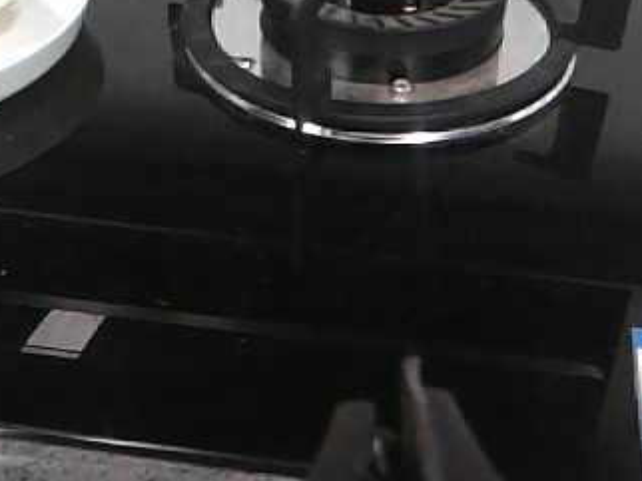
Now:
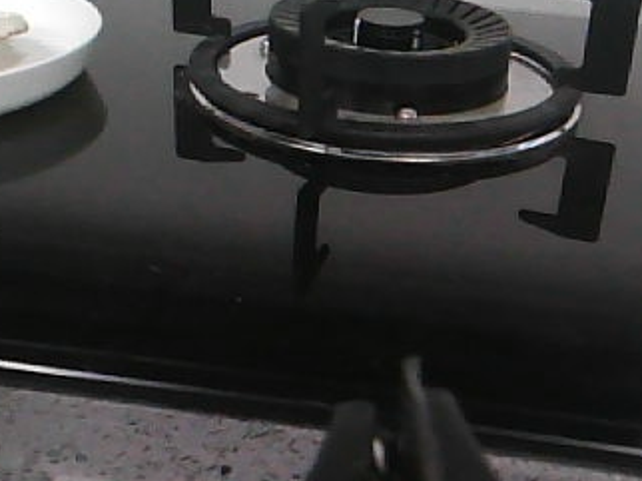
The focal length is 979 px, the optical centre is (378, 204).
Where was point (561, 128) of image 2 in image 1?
[554, 90]
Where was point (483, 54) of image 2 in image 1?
[477, 21]
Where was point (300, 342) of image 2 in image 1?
[299, 385]
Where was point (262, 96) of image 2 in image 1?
[257, 65]
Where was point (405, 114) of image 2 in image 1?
[399, 86]
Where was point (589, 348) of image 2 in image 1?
[564, 381]
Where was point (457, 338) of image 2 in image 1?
[443, 374]
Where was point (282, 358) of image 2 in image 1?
[283, 406]
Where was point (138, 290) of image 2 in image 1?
[148, 326]
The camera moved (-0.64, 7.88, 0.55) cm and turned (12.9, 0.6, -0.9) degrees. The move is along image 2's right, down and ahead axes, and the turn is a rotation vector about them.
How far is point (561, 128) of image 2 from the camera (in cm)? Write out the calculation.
In image 1: (554, 90)
Lens distortion: small
Without the rotation = (554, 90) rotated by (-12.9, -0.6, 0.9) degrees = (543, 314)
Shift in y = 314 - 128 = 186 px
Pixels from centre = 314 - 204 = 110 px
Depth = (focal length * move down - pixels from centre * move ahead) / shift = (979 * 7.88 - 110 * 0.55) / 186 = (7714.52 - 60.5) / 186 = 7654.02 / 186 = 41.2 cm
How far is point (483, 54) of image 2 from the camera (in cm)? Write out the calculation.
In image 1: (477, 21)
Lens distortion: small
Without the rotation = (477, 21) rotated by (-12.9, -0.6, 0.9) degrees = (466, 245)
Shift in y = 245 - 54 = 191 px
Pixels from centre = 245 - 204 = 41 px
Depth = (focal length * move down - pixels from centre * move ahead) / shift = (979 * 7.88 - 41 * 0.55) / 191 = (7714.52 - 22.55) / 191 = 7691.97 / 191 = 40.3 cm
